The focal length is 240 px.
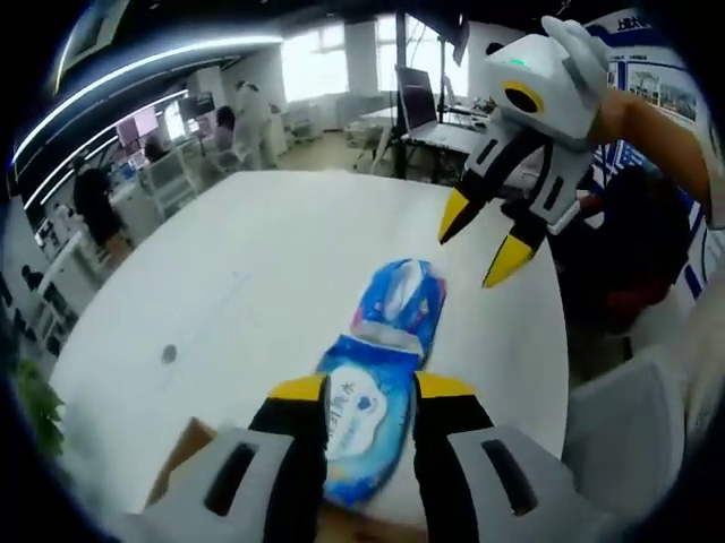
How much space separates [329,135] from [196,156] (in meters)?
2.748

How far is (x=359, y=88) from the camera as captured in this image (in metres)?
3.628

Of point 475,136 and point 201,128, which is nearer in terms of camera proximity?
point 475,136

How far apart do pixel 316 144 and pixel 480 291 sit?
4.346 meters

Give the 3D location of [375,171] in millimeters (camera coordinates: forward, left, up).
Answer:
(2266, -42, 986)

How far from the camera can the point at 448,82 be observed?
1.260 meters

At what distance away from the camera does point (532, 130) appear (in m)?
0.123

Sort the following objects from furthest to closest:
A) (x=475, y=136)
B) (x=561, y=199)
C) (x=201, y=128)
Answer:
(x=201, y=128)
(x=475, y=136)
(x=561, y=199)

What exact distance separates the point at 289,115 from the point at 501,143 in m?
4.633

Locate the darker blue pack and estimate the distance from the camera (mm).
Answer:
[399,299], 285 mm

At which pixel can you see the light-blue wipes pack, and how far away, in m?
[365,420], 0.203 m

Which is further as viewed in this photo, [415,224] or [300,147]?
[300,147]

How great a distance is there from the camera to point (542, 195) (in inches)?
5.14

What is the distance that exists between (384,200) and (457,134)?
46.4cm

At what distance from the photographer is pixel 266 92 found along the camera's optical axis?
3.396m

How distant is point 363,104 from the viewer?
12.494 ft

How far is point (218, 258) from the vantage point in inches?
17.97

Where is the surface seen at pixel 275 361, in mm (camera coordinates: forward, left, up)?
(289, 129, -124)

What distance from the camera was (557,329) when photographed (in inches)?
11.37
